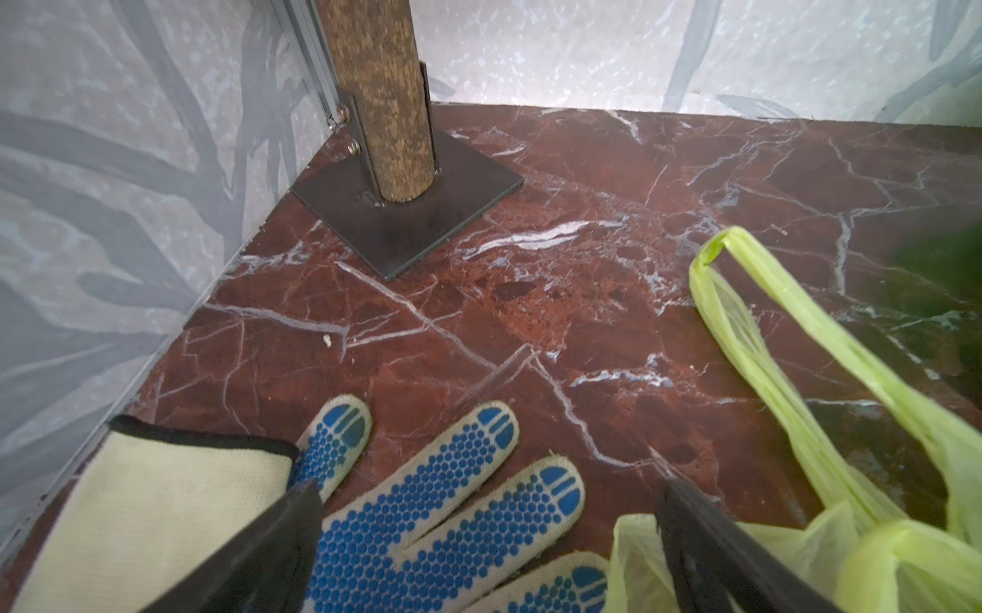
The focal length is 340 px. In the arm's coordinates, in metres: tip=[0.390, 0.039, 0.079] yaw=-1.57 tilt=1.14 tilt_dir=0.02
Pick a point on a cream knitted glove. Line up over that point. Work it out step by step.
Cream knitted glove: at (425, 523)
Where the gripper would land: (494, 533)
Gap right in the image ≈ -0.029 m
Gap up in the image ≈ 0.004 m
Image right, in the arm's axes = (cos(yaw), sin(yaw)) = (cos(-1.57), sin(-1.57)) = (0.001, -1.000)
Image up, in the arm's axes = (-sin(yaw), cos(yaw)) = (1.000, 0.001)
Move = gap right × image right + gap up × image up = -0.029 × (0.001, -1.000) + 0.004 × (1.000, 0.001) = (0.004, 0.029) m
Target = tip + move = (0.390, 0.039) + (0.004, 0.029) = (0.394, 0.068) m
Distance to move = √(0.004² + 0.029²) = 0.029 m
Lined up before the move (within 0.02 m)? 0.029 ≥ 0.02, so no
